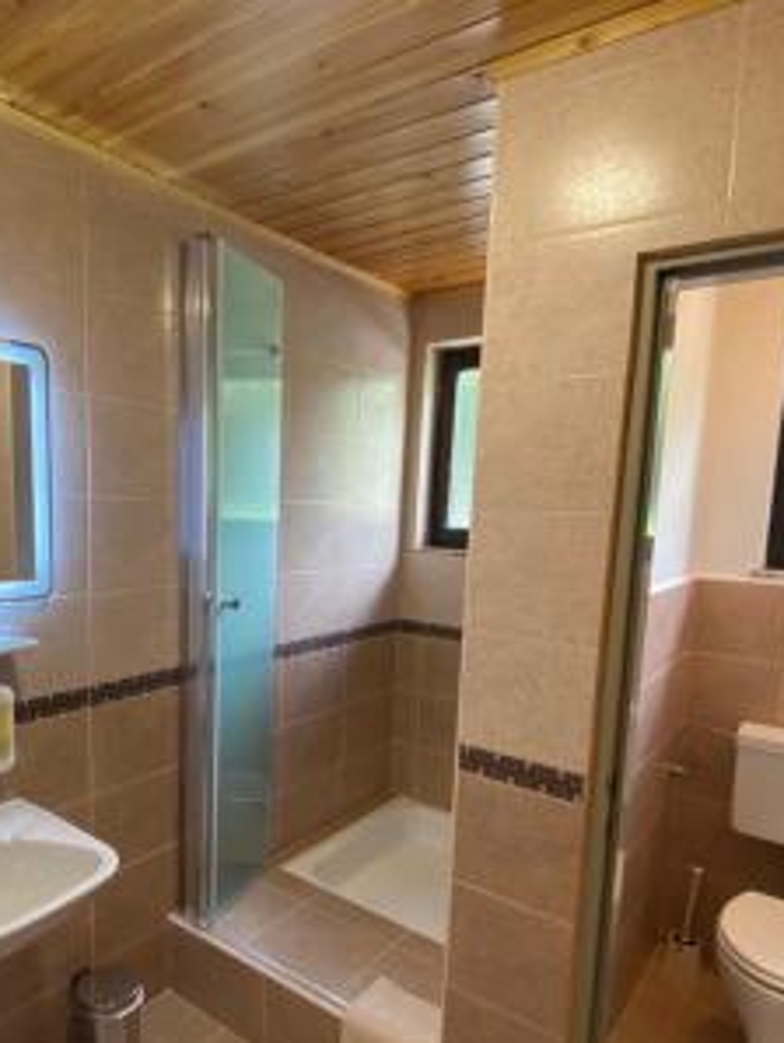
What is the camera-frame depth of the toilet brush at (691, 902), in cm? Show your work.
Opposite edges: (692, 865), (683, 949)
Actual size across the line of sight ≈ 28.3 cm
Size in pixels = √((692 − 683)² + (949 − 865)²) = 84 px
Focal length ≈ 730 px
Depth = focal length × actual size ÷ size in pixels = 730 × 28.3 ÷ 84 = 245.9 cm
